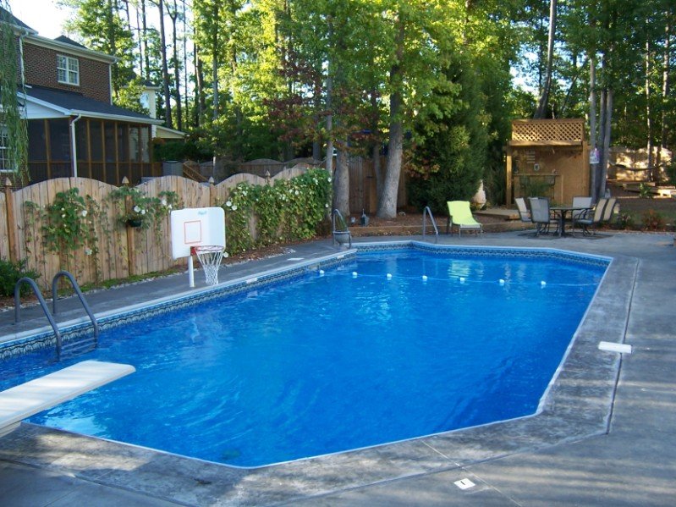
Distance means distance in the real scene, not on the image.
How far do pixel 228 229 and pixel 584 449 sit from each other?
9.55 metres

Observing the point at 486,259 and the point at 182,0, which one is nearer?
the point at 486,259

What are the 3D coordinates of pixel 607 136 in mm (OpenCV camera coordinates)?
(7908, -3422, 19573)

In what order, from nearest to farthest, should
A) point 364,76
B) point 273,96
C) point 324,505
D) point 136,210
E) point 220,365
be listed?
point 324,505 → point 220,365 → point 136,210 → point 364,76 → point 273,96

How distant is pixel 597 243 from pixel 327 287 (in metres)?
6.41

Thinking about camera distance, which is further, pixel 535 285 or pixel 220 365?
pixel 535 285

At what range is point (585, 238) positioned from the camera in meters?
15.1

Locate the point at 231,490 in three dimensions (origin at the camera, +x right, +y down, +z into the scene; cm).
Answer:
(-56, 123, 348)

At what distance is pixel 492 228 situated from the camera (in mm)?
17341

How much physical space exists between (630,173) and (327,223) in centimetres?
2059

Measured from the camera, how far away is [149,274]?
1081 cm

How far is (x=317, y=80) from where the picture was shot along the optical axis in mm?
16547

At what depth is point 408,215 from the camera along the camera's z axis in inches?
762

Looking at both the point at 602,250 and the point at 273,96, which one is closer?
the point at 602,250

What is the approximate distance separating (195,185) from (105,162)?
10.8 meters

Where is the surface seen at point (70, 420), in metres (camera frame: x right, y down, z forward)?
(-2.21, 1.38, 5.52)

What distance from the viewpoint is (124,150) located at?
22739 millimetres

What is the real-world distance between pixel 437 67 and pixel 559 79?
15609 mm

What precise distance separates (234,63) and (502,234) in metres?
16.4

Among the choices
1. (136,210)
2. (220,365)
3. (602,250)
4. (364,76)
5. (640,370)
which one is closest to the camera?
(640,370)

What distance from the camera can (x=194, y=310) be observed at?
9.47 meters

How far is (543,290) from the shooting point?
10.7m

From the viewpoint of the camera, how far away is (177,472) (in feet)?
12.2
